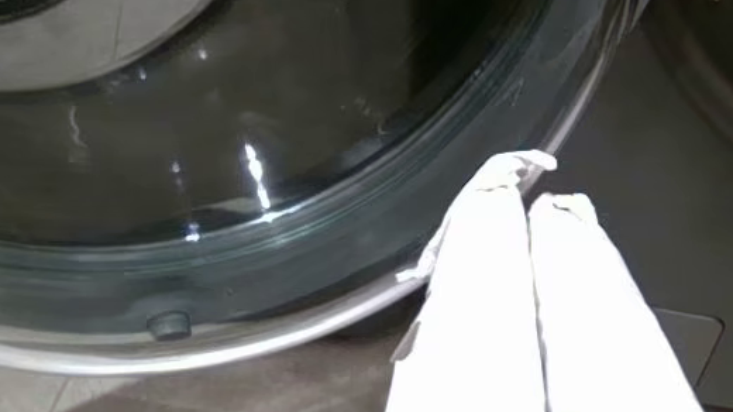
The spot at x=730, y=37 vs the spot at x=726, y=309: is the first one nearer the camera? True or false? True.
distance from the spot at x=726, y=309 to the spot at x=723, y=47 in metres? Estimated: 0.233m.
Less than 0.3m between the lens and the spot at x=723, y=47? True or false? False.
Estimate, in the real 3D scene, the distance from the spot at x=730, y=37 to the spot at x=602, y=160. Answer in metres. Looks like 0.119m.
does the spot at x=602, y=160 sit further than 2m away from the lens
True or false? False.
